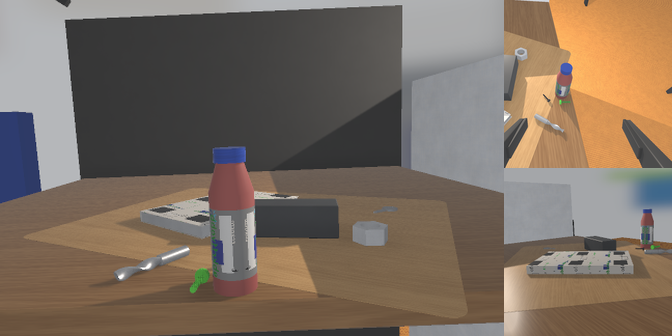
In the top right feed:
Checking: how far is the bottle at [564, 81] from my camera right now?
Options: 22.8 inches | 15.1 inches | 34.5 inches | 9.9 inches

15.1 inches

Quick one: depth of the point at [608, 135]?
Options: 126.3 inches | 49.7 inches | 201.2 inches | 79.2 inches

49.7 inches

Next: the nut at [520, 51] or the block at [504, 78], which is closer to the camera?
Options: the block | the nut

the block

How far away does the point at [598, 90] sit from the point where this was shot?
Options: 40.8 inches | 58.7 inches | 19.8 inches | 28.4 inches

58.7 inches

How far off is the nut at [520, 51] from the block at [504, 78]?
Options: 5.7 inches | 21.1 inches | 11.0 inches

5.7 inches

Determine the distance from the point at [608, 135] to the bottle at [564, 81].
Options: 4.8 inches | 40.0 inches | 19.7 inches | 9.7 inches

40.0 inches

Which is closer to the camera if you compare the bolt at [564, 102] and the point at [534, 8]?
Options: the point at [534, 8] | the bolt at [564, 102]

the bolt at [564, 102]

